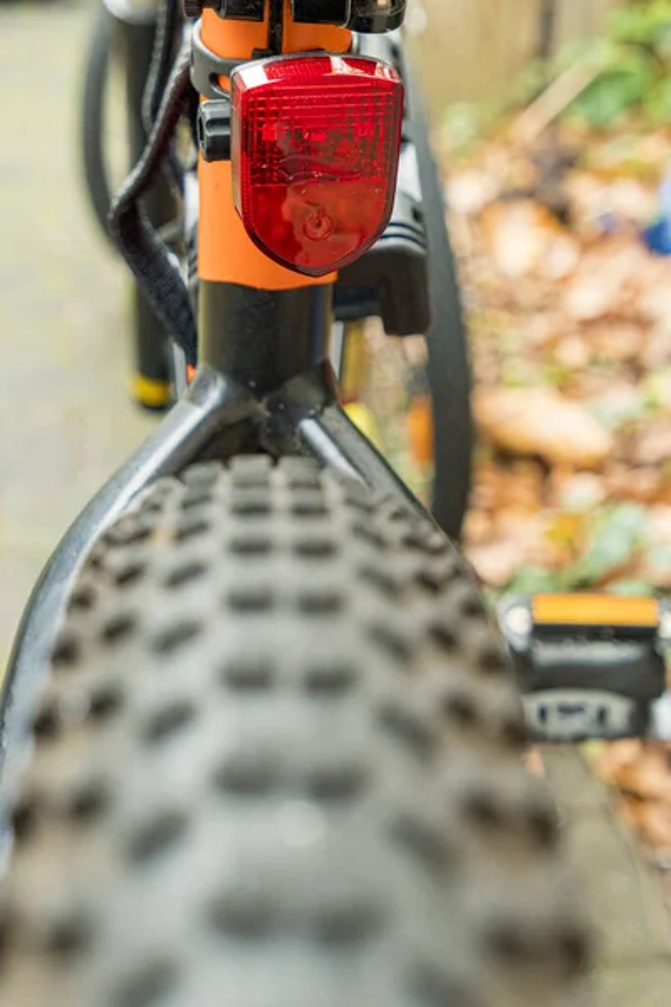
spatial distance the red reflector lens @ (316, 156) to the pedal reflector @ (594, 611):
29.6 centimeters
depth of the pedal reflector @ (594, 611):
81.3 centimeters
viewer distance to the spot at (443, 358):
96.7 centimeters
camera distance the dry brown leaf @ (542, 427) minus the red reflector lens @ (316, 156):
61.8 centimeters
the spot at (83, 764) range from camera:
50.0 centimeters
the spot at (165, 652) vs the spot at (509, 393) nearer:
the spot at (165, 652)
